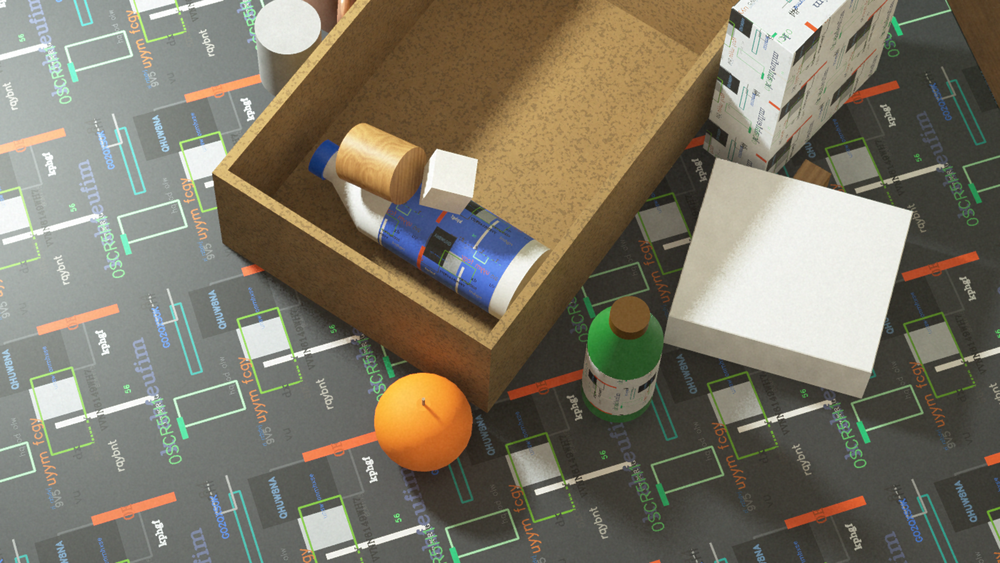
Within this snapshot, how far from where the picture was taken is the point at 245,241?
80.77 inches

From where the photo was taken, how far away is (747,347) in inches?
79.53

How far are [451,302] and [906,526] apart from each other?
39.9cm

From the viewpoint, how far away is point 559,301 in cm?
203.4

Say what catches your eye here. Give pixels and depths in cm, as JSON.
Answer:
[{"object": "cylinder", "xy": [381, 163], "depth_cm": 198.4}]

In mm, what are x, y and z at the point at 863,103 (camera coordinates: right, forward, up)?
(304, 2159, 149)

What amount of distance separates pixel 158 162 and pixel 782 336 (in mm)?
531

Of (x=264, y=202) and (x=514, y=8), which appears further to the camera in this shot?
(x=514, y=8)

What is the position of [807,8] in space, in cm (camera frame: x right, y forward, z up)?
(23.2, 194.2, 20.5)

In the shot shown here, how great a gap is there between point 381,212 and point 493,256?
3.87 inches

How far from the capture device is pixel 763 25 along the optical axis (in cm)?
193.5

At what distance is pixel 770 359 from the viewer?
2.03 metres

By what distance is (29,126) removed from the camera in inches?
83.75

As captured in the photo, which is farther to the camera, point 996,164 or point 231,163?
point 996,164

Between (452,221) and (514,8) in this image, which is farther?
(514,8)

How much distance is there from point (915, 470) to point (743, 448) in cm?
13.5

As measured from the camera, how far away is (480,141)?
213.0 cm

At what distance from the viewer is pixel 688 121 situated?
2.09 metres
